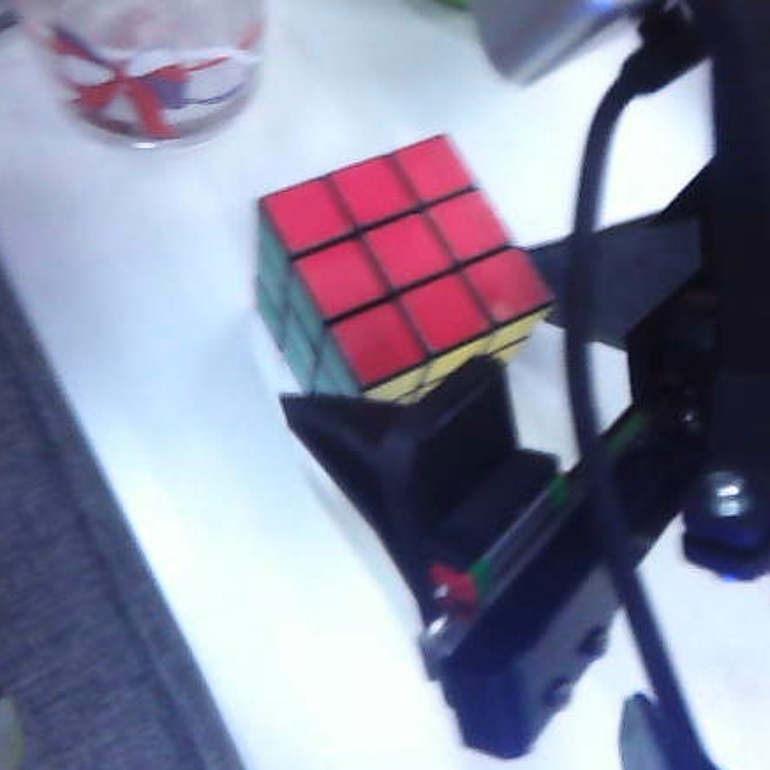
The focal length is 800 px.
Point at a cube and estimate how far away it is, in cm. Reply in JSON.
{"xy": [395, 279], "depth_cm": 19.7}
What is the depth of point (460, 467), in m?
0.127
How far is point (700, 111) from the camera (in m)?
0.313
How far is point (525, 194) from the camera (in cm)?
28.4
